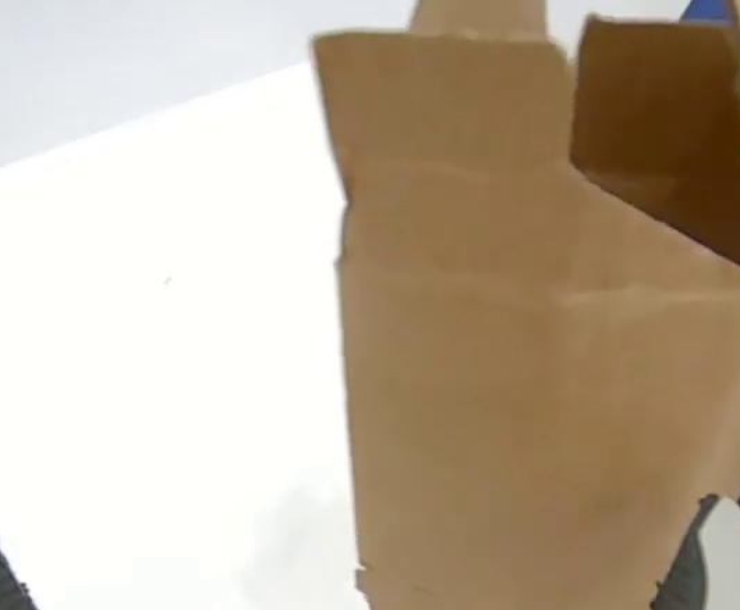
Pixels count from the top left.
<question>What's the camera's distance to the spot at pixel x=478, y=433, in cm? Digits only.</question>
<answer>12.3</answer>
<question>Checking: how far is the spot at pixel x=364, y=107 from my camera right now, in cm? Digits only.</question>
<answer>10.7</answer>
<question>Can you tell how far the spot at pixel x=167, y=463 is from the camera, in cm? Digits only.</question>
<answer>35.7</answer>
